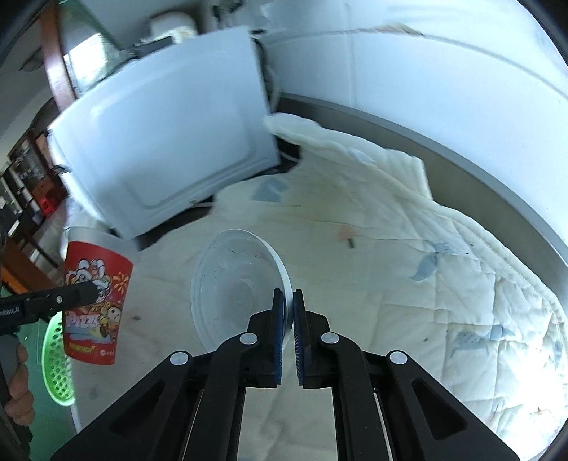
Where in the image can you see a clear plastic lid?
(234, 279)

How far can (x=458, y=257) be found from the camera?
0.159 m

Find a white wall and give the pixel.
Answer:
(447, 67)

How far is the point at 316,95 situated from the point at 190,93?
182 mm

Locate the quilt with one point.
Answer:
(393, 247)

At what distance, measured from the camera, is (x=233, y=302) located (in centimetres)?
14.5

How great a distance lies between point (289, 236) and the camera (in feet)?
0.806

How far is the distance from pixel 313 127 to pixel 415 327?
20.9 centimetres

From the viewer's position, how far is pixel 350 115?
226mm

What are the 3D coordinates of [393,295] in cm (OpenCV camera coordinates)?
(10.1, 5.9, 18.0)

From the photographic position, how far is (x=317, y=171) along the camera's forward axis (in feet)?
0.974

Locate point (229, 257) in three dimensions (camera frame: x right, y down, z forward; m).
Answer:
(-0.038, 0.019, 0.150)

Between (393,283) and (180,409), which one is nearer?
(180,409)

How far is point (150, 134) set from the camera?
22.5cm

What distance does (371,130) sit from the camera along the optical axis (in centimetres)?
20.8

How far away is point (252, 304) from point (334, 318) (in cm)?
8.0

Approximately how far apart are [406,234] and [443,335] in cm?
11.3

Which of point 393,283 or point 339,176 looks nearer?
point 393,283

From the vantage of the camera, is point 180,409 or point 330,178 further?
point 330,178

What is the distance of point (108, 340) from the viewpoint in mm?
127
